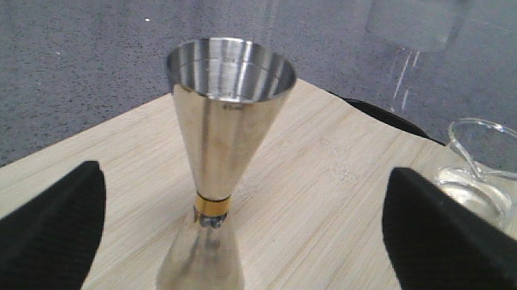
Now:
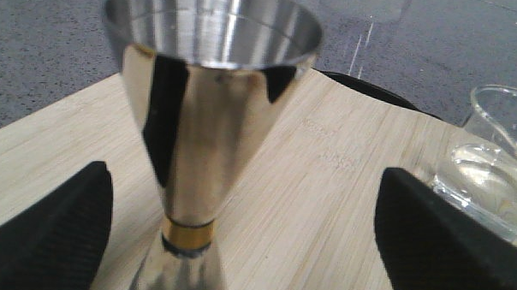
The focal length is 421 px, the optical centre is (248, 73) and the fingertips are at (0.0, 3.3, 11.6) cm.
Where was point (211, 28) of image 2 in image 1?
[231, 70]
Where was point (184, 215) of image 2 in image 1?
[208, 192]
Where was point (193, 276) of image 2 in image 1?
[212, 236]
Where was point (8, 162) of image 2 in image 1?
[89, 155]
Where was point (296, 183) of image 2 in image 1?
[306, 189]
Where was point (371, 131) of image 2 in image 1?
[379, 152]
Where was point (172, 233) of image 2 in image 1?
[200, 204]
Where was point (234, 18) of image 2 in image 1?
[245, 64]
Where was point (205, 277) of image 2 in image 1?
[220, 238]
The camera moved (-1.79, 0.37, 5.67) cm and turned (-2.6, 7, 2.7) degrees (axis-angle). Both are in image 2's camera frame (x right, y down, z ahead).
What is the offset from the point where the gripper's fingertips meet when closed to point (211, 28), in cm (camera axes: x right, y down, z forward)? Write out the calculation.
Match in image 1: (231, 70)
Lens distortion: small
Without the rotation = (231, 70) rotated by (2.6, -7, -2.7) degrees = (178, 53)
Disparity in x = 178 - 211 = -33 px
Pixels from centre = 178 - 248 = -70 px
Depth = (focal length × move right - pixels from centre × move ahead) / disparity = (421 × (-1.79) - (-70) × 5.67) / (-33) = (-753.59 - (-396.9)) / (-33) = -356.69 / (-33) = 10.8 cm
Right of the camera = (x - centre x) × depth / focal length = (211 - 248) × 10.8 / 421 = -0.9 cm
Down from the camera = (y - centre y) × depth / focal length = (28 - 73) × 10.8 / 421 = -1.2 cm
From the fingertips = (right, down, depth) - fingertips = (-0.9, -1.2, 10.8) - (0.0, 3.3, 11.6) = (-0.9, -4.5, -0.8) cm
Between the fingers? no
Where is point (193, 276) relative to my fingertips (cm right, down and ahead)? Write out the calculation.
Match in image 1: (212, 236)
Lens distortion: small
Without the rotation = (212, 236) rotated by (2.6, -7, -2.7) degrees = (168, 220)
Disparity in y = 220 - 276 = -56 px
Pixels from centre = 220 - 73 = 147 px
Depth = (focal length × move down - pixels from centre × move ahead) / disparity = (421 × 0.37 - 147 × 5.67) / (-56) = (155.77 - 833.49) / (-56) = -677.72 / (-56) = 12.1 cm
Right of the camera = (x - centre x) × depth / focal length = (193 - 248) × 12.1 / 421 = -1.6 cm
Down from the camera = (y - centre y) × depth / focal length = (276 - 73) × 12.1 / 421 = 5.8 cm
From the fingertips = (right, down, depth) - fingertips = (-1.6, 5.8, 12.1) - (0.0, 3.3, 11.6) = (-1.6, 2.5, 0.5) cm
Between the fingers? no
